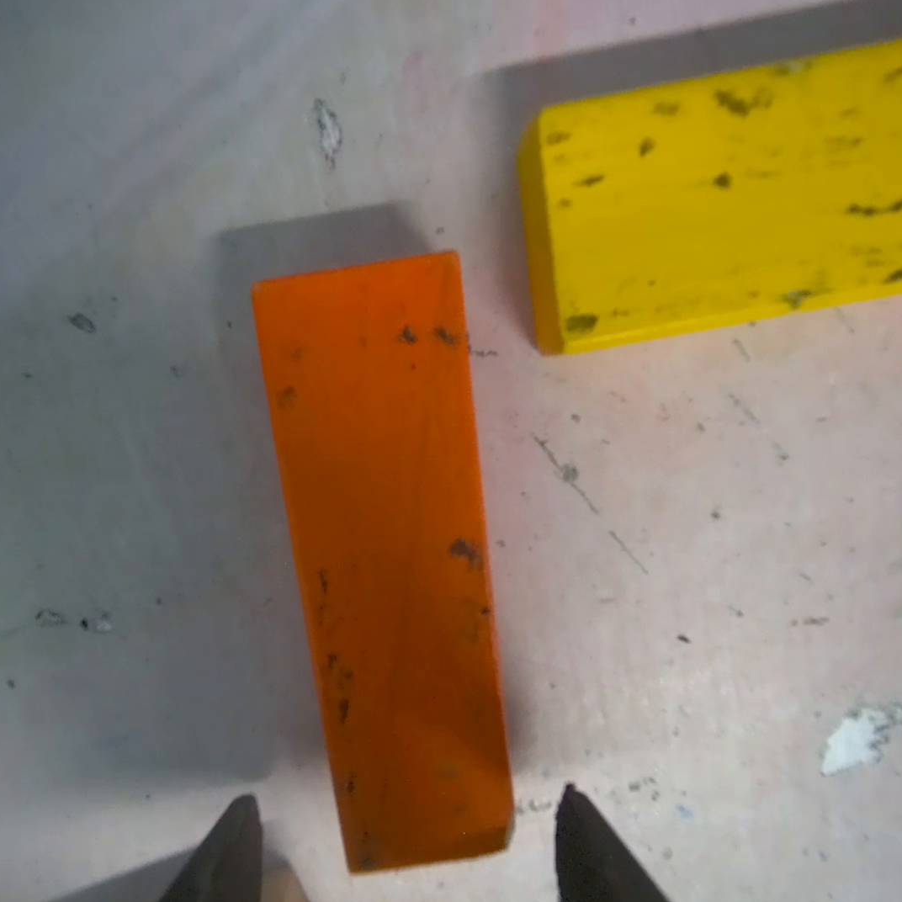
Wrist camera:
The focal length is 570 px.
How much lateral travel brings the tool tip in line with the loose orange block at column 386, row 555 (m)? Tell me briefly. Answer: Around 0.003 m left.
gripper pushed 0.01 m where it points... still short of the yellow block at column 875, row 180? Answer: Yes
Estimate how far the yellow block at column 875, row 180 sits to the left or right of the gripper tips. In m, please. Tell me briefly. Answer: Estimate: 0.062 m right.
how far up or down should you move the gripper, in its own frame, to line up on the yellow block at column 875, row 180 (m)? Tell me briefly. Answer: Roughly 0.087 m up.
